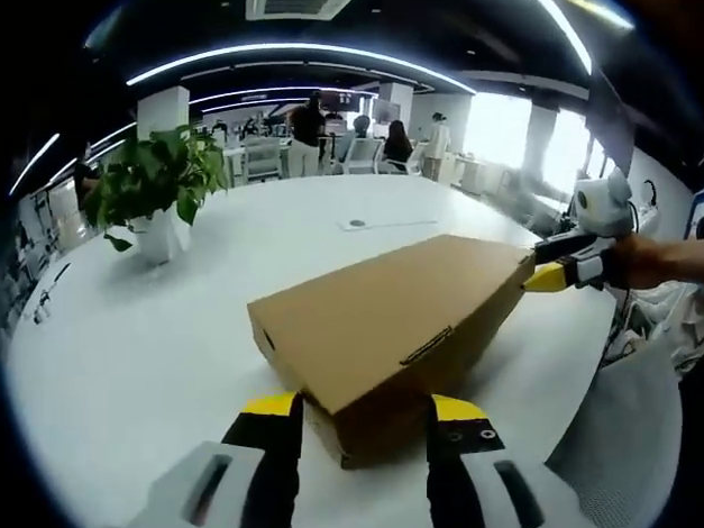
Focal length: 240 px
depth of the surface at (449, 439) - 2.4 inches
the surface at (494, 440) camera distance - 2.2 inches
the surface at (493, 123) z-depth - 136.6 inches
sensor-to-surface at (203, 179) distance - 16.6 inches
